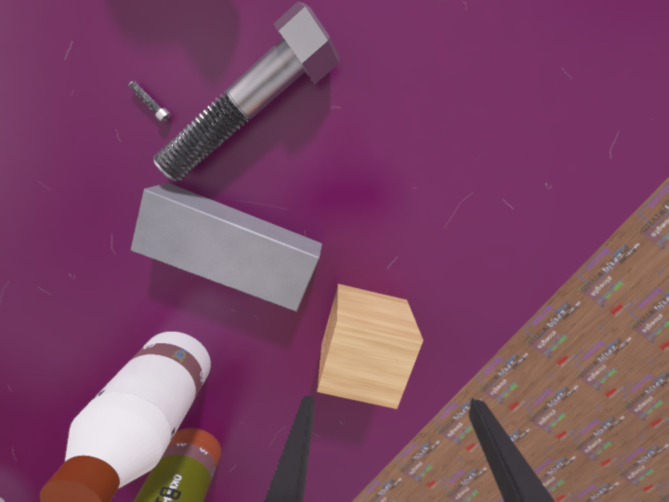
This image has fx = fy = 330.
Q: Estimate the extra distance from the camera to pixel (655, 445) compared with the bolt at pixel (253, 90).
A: Close to 129.2 centimeters.
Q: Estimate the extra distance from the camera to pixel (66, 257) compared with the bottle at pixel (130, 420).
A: Close to 5.6 centimeters.
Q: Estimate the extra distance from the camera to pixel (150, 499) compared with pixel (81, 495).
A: Close to 7.0 centimeters.
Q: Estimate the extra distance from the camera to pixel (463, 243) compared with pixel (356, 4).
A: Close to 4.2 centimeters.
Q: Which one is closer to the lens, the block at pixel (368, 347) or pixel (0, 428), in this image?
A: The block at pixel (368, 347) is closest.
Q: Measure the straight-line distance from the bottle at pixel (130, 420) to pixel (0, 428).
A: Estimated: 21.6 centimeters.
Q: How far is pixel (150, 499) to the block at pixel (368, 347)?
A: I'd say 18.7 centimeters.
